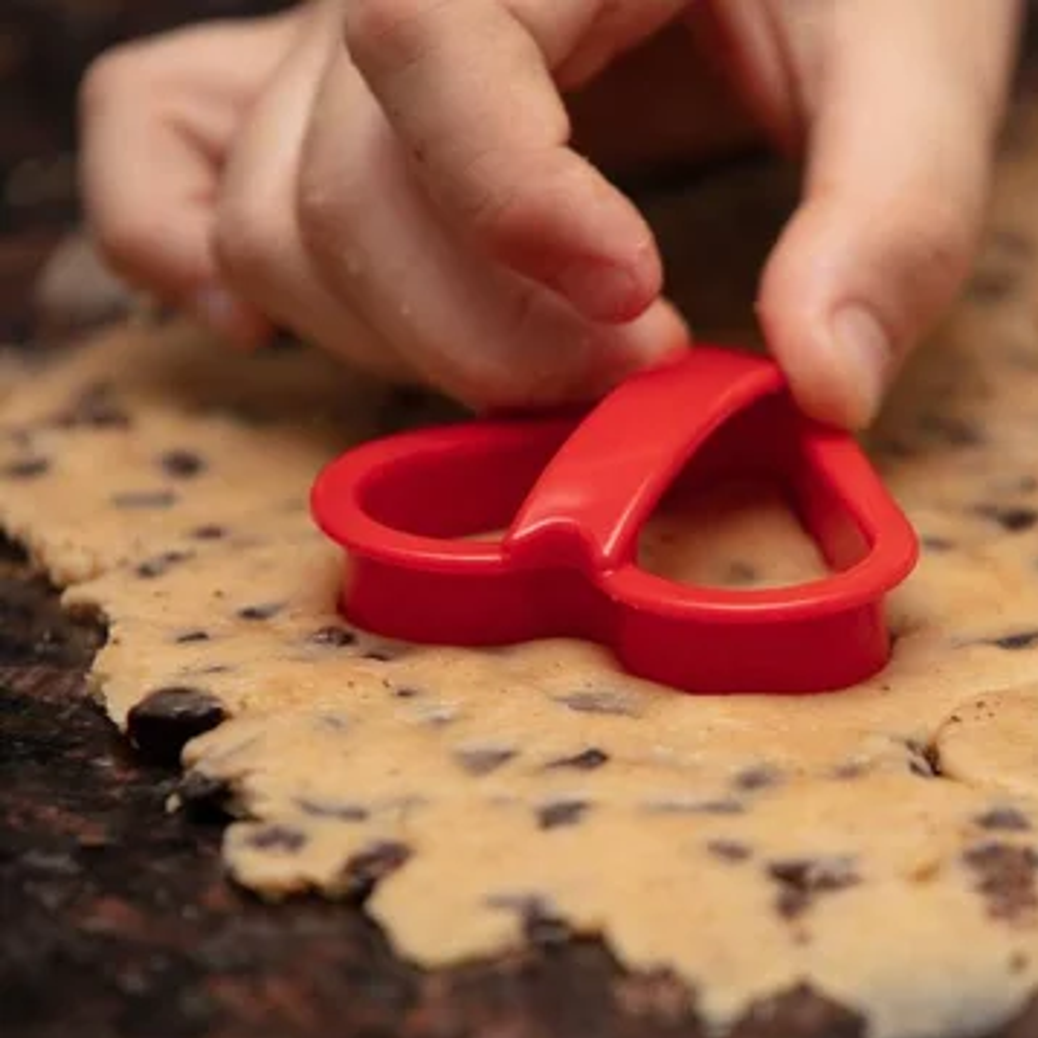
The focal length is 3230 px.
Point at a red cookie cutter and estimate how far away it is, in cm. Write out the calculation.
Position in the image: (601, 529)
Edges: (317, 517), (914, 546)
Span in pixels = √((914 - 317)² + (546 - 517)²) = 598 px
Real span ≈ 6.0 cm
Depth = focal length × real span / span in pixels = 3230 × 6.0 / 598 = 32.4 cm
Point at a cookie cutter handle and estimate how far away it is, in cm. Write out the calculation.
Position in the image: (630, 459)
Edges: (511, 566), (743, 355)
Span in pixels = √((743 - 511)² + (566 - 355)²) = 314 px
Real span ≈ 3.1 cm
Depth = focal length × real span / span in pixels = 3230 × 3.1 / 314 = 31.9 cm
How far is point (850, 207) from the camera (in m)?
0.343
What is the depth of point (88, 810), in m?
0.308
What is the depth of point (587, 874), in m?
0.293
